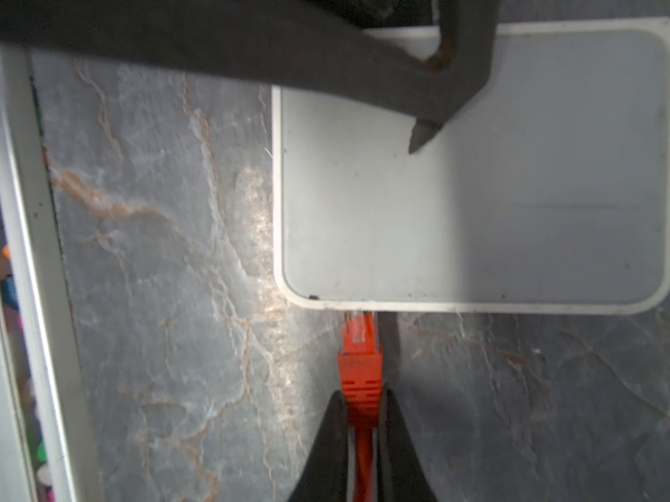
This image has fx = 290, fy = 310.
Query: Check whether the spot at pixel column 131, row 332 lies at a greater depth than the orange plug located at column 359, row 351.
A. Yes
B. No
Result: A
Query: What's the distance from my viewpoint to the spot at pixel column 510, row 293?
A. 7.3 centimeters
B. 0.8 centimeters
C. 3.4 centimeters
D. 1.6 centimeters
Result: A
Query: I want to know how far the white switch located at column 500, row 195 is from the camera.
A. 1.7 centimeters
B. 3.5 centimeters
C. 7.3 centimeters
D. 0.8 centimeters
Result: C
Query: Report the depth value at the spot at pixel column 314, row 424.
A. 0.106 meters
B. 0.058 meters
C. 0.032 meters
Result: A
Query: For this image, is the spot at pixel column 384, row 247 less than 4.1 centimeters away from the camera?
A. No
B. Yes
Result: A
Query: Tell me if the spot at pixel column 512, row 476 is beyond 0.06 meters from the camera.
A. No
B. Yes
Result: B
